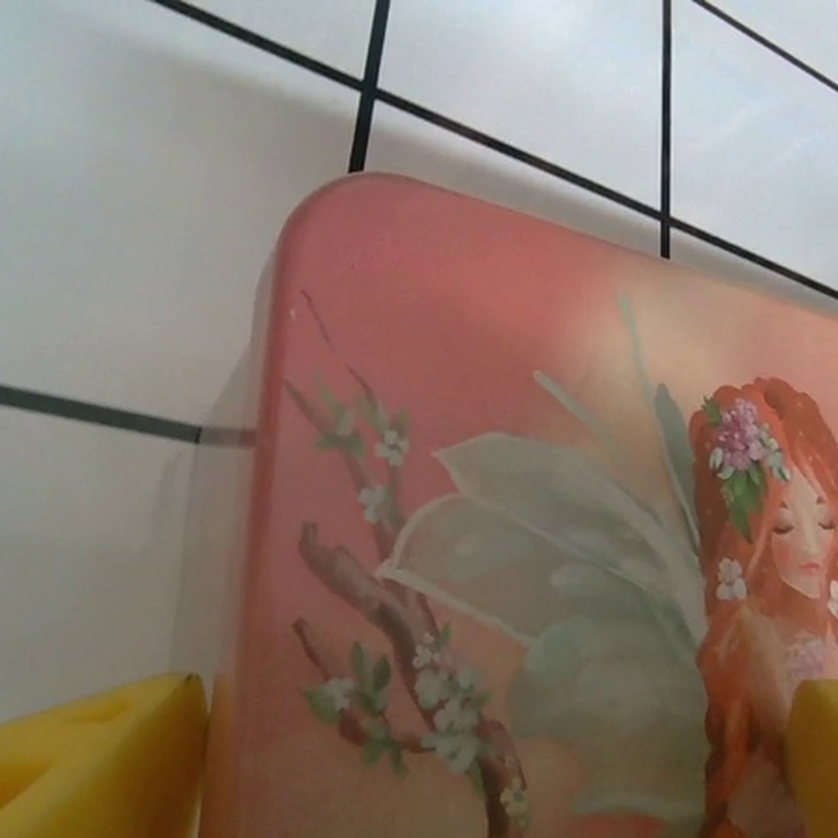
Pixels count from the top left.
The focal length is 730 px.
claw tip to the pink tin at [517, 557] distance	1.0 inches
